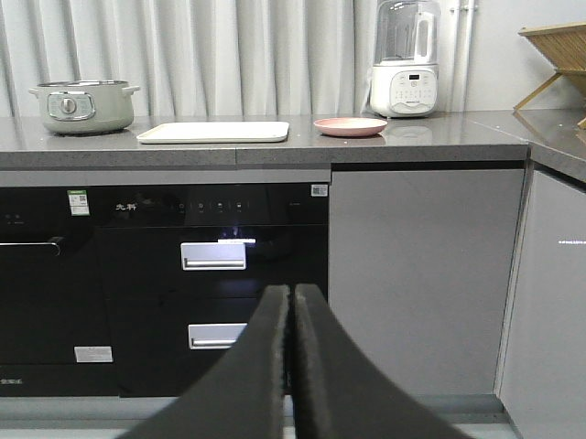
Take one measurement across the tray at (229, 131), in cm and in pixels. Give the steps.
Actual size ≈ 39.4 cm
Opposite edges: (143, 133), (287, 131)
Apparent size = √((287 - 143)² + (133 - 131)²) = 144 px
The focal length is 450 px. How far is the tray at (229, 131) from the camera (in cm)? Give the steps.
Depth = focal length × actual size / apparent size = 450 × 39.4 / 144 = 123.1 cm
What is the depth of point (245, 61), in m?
1.628
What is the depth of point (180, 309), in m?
1.202
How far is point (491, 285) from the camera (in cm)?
118.0
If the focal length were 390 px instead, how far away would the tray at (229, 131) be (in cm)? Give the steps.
Depth = focal length × actual size / apparent size = 390 × 39.4 / 144 = 106.7 cm
